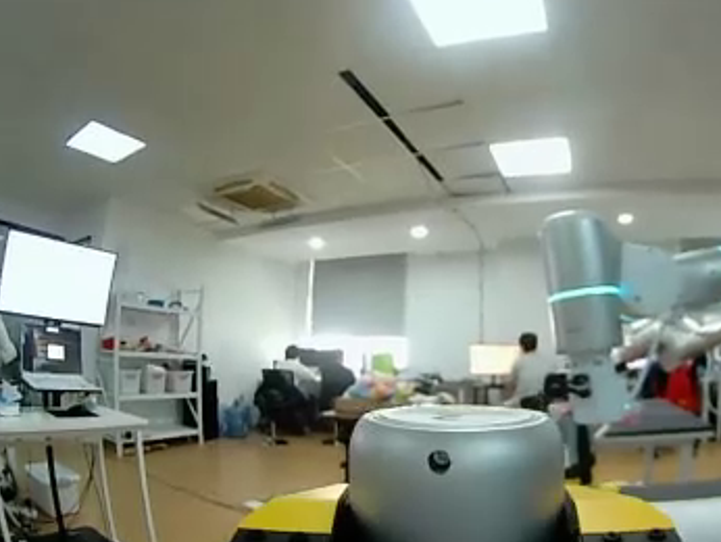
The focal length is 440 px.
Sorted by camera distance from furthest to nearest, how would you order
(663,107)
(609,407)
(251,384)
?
1. (251,384)
2. (663,107)
3. (609,407)

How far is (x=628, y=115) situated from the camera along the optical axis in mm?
2487

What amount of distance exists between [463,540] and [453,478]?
13mm

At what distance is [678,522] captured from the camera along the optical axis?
0.46 m

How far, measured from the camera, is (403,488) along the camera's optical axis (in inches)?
3.01

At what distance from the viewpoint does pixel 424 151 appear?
11.223ft

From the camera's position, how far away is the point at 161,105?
277.0 centimetres

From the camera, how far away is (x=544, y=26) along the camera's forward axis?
1.79m

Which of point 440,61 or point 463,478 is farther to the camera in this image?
point 440,61

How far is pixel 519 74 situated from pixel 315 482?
10.887 ft

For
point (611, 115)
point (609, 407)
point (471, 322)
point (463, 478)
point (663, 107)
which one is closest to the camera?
point (463, 478)

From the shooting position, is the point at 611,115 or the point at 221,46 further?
the point at 611,115

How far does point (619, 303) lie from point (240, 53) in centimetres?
244.5

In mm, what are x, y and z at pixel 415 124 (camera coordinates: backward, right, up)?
(-3017, 358, 1050)

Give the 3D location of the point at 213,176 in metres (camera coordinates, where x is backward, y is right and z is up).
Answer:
(-4.001, -1.430, 0.897)

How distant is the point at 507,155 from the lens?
3228 mm

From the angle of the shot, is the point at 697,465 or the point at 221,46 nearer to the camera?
the point at 221,46

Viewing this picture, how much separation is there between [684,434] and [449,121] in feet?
8.12

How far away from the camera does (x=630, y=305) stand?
19.92 inches

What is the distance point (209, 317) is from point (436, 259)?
289.0 centimetres

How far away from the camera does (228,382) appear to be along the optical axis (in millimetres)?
5318

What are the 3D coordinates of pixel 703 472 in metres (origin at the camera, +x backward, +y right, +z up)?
(-2.308, 2.496, -1.526)

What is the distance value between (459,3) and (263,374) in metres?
4.79
